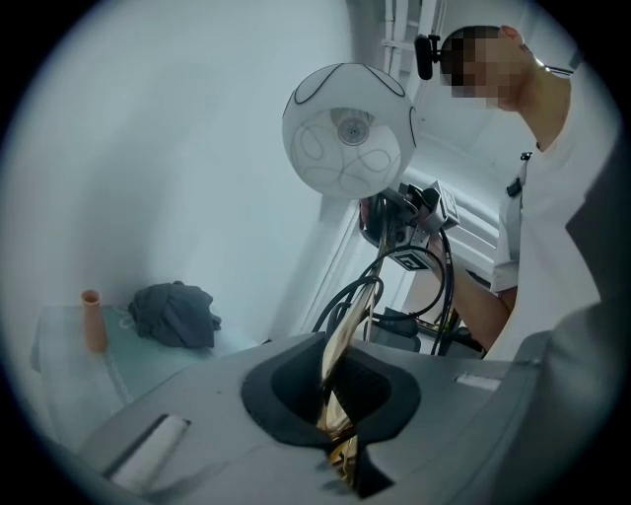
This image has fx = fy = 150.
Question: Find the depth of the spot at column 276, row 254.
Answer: Approx. 103.6 cm.

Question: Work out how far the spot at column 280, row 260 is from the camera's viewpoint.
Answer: Approx. 113.2 cm.

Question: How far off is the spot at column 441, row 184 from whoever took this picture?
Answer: Approx. 19.7 cm.

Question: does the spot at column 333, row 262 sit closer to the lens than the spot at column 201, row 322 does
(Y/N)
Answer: N.

